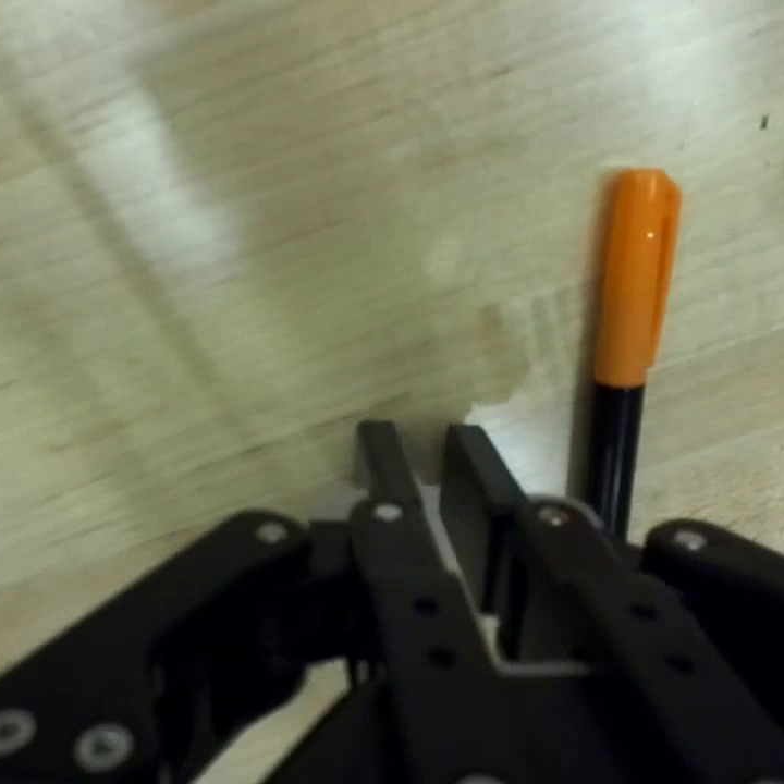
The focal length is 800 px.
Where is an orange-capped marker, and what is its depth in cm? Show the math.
Position in the image: (647, 192)
Endpoints: (597, 348), (654, 356)
Size in the image = sqrt((654 - 597)**2 + (356 - 348)**2) = 58 px
True size ~ 1.1 cm
Distance from the camera = focal length * true size / size in the image = 800 * 1.1 / 58 = 15.2 cm
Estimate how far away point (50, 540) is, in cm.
17.9
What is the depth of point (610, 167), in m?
0.15
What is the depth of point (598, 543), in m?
0.12
